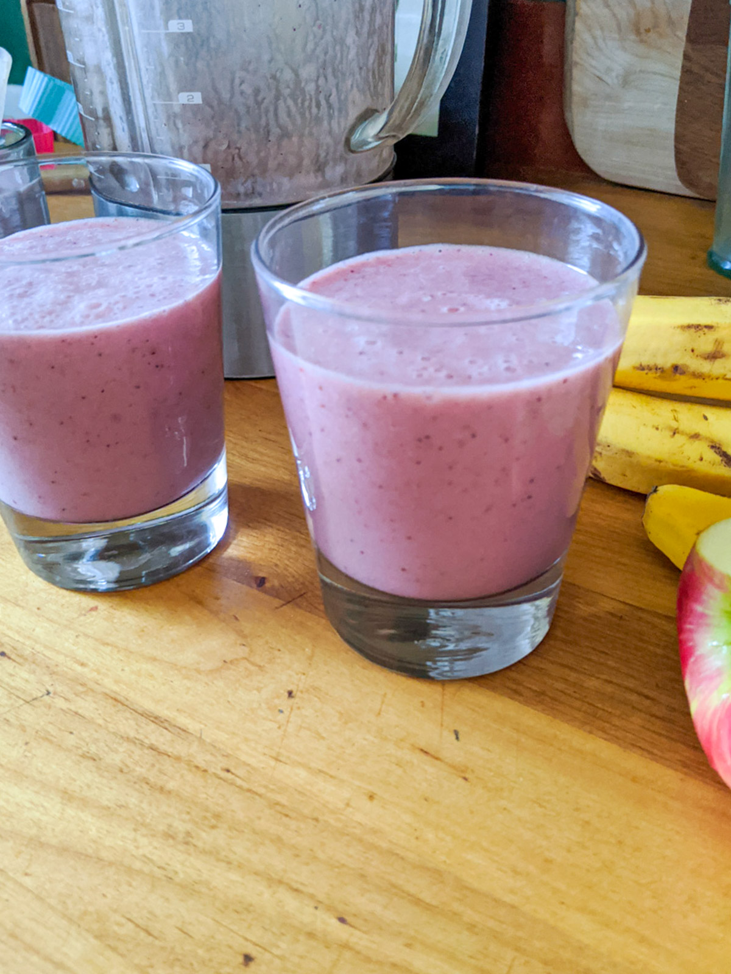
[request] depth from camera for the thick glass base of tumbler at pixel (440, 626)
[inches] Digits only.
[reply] 13.6
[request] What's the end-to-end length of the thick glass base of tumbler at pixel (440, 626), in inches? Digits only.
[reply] 2.2
